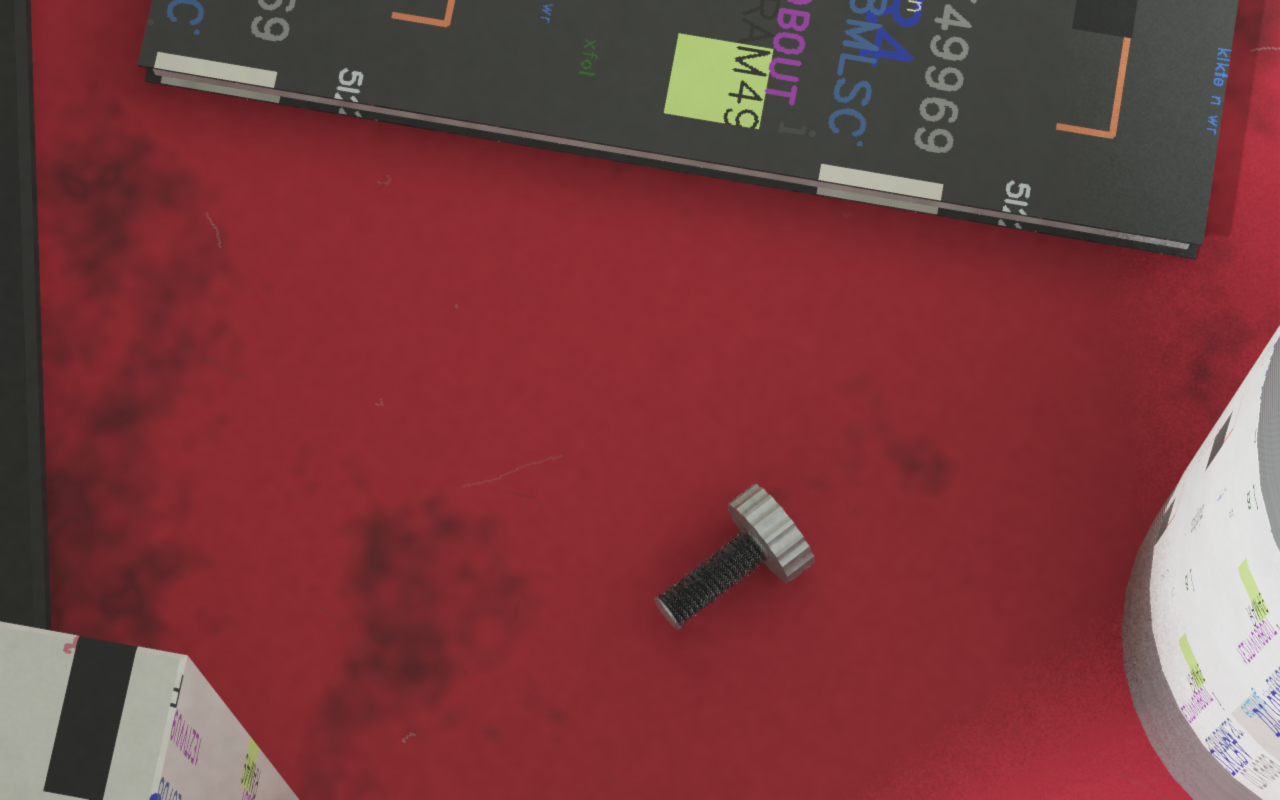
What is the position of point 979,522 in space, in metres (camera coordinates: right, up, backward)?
(0.066, -0.024, -0.665)

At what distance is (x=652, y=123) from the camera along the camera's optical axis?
675mm

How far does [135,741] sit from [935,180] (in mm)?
247

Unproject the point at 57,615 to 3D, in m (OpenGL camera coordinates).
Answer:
(-0.113, -0.042, -0.661)

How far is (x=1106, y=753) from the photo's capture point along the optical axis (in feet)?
2.143

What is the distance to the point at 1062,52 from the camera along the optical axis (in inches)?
26.69

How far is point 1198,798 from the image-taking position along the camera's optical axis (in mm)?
647

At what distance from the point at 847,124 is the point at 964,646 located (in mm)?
106

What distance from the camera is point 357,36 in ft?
2.230

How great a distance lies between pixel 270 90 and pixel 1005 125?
147 millimetres

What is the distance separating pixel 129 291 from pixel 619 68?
0.107m

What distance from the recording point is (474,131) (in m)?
0.684

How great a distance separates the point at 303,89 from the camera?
677mm

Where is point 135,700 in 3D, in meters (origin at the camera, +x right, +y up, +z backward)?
(-0.072, -0.043, -0.483)

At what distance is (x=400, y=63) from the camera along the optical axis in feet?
2.225

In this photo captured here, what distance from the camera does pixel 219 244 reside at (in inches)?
26.76

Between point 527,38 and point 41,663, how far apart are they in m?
0.232

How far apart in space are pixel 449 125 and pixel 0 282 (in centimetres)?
9.4
